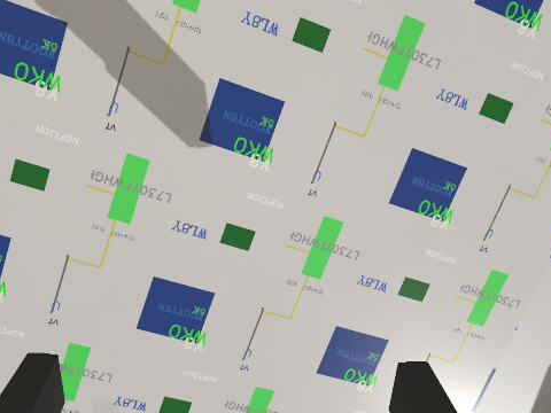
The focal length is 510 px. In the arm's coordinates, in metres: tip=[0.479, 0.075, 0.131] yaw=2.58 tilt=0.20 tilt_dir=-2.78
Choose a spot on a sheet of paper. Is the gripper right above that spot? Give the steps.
Sheet of paper: pixel (227, 197)
Spot straight below the gripper: (212, 299)
Error right in the image ≈ 0.004 m
Error up in the image ≈ 0.035 m
Image right, in the arm's axes = (cos(yaw), sin(yaw)) = (cos(2.58), sin(2.58)) = (-0.846, 0.533)
Image up, in the arm's axes = (-sin(yaw), cos(yaw)) = (-0.533, -0.846)
Move = error right × image right + error up × image up = 0.004 × (-0.846, 0.533) + 0.035 × (-0.533, -0.846) = (-0.022, -0.027) m
Target = tip + move = (0.479, 0.075) + (-0.022, -0.027) = (0.457, 0.048) m
Length of the move = √((-0.022)² + (-0.027)²) = 0.035 m
Lined up (within 0.02 m)? 0.035 ≥ 0.02, so no
